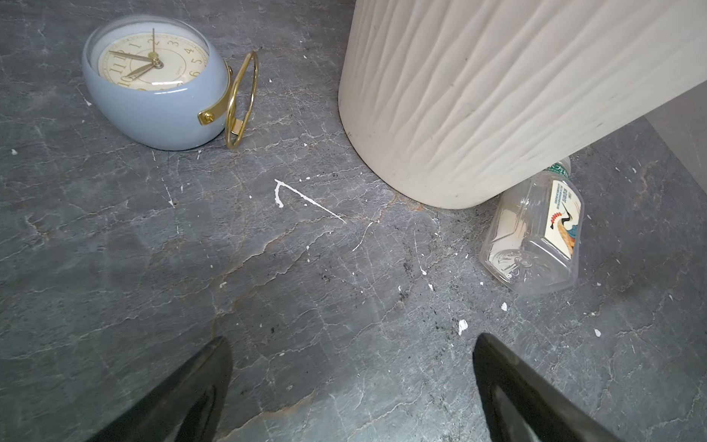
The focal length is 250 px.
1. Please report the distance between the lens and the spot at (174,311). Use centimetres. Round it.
16
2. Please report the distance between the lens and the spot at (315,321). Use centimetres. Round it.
19
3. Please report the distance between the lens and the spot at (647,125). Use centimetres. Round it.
51
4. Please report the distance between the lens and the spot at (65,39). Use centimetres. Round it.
21
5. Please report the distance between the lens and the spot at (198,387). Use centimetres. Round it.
8
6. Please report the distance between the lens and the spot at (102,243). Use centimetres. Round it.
17
